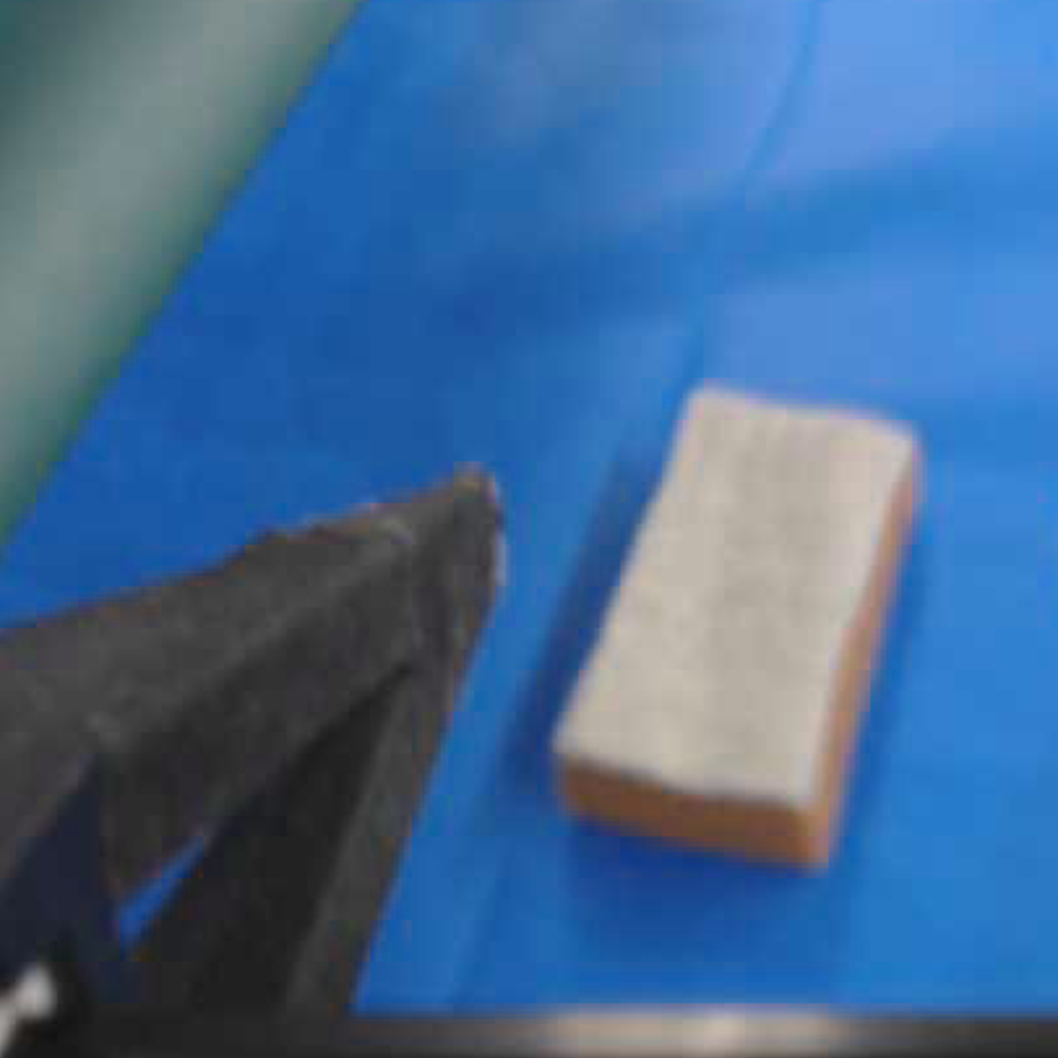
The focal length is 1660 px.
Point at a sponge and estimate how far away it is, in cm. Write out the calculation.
Position in the image: (743, 616)
Endpoints: (680, 843), (790, 406)
Apparent span = √((790 − 680)² + (843 − 406)²) = 451 px
True span ≈ 10.0 cm
Distance = focal length × true span / apparent span = 1660 × 10.0 / 451 = 36.8 cm
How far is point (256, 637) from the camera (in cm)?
11.1
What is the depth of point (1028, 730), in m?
0.36
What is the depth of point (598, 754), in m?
0.33
